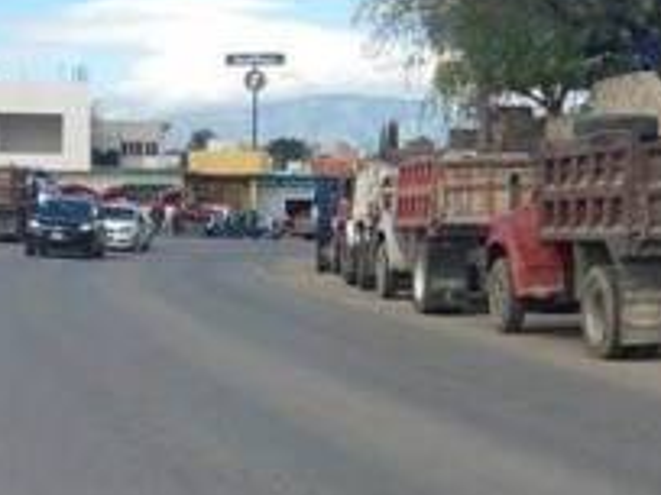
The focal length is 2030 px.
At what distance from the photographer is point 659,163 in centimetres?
2094

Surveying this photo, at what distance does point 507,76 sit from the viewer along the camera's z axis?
62956 millimetres

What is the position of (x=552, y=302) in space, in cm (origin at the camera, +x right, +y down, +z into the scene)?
(273, 68, 2488)

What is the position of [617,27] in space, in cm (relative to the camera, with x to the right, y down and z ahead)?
(755, -580, 5325)

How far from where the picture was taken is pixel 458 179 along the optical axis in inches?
1150

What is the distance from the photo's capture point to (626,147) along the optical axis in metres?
21.1

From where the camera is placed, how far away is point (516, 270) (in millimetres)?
24953

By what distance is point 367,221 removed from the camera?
1422 inches

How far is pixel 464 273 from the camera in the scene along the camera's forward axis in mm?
29493

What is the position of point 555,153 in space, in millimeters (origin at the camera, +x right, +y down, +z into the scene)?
(2626, -1095, 23602)

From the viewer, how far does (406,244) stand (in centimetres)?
3223

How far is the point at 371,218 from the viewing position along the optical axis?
35837 millimetres
